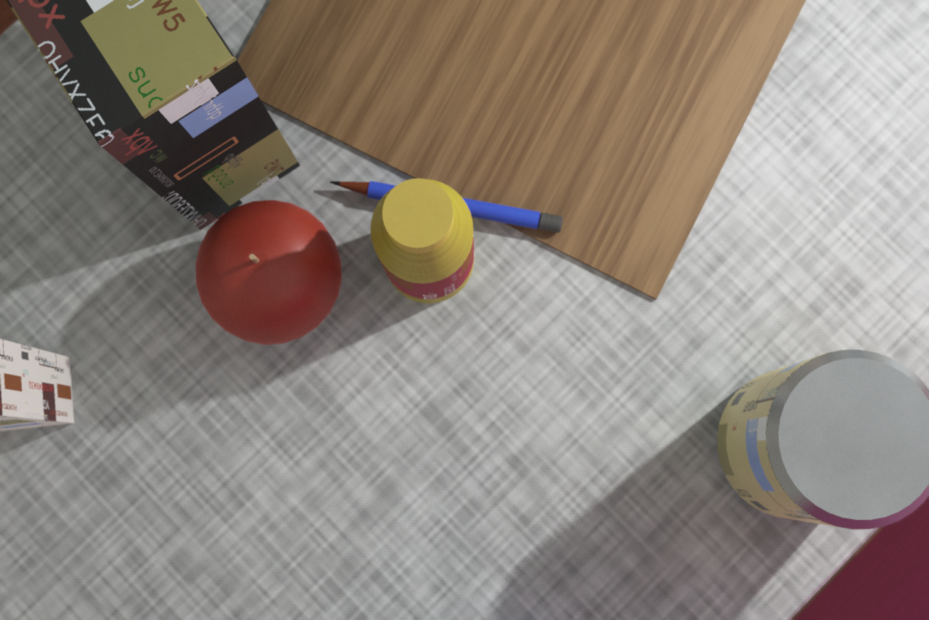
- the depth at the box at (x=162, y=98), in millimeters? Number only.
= 444
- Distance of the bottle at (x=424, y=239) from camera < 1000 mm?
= yes
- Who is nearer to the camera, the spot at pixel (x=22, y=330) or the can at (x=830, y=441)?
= can at (x=830, y=441)
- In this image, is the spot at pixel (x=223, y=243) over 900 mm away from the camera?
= no
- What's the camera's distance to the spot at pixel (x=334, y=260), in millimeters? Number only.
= 558
